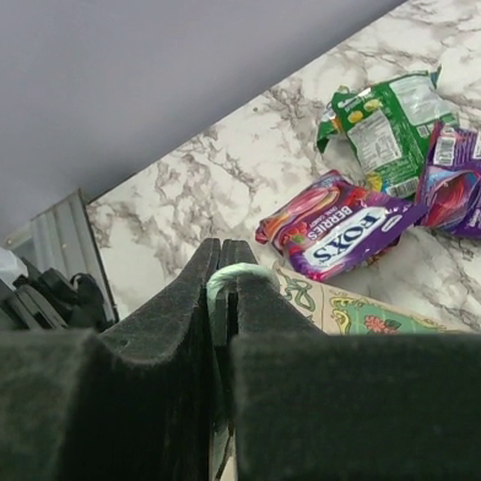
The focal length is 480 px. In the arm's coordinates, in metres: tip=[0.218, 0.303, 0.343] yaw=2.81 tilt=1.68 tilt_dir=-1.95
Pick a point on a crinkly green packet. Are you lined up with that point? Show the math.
Crinkly green packet: at (385, 119)
Where the gripper would land if lowered vertically: below the picture
Gap right in the picture ≈ 0.089 m
Gap up in the picture ≈ 0.335 m
Picture right, in the arm's axes = (cos(yaw), sin(yaw)) = (cos(2.81), sin(2.81)) = (-0.946, 0.326)
Picture up, in the arm's axes = (-sin(yaw), cos(yaw)) = (-0.326, -0.946)
Move = gap right × picture right + gap up × picture up = 0.089 × (-0.946, 0.326) + 0.335 × (-0.326, -0.946) = (-0.193, -0.288) m
New position = tip + move = (0.218, 0.303) + (-0.193, -0.288) = (0.025, 0.015) m
Distance to move = √((-0.193)² + (-0.288)²) = 0.347 m
Lined up (within 0.02 m)? 0.347 ≥ 0.02, so no
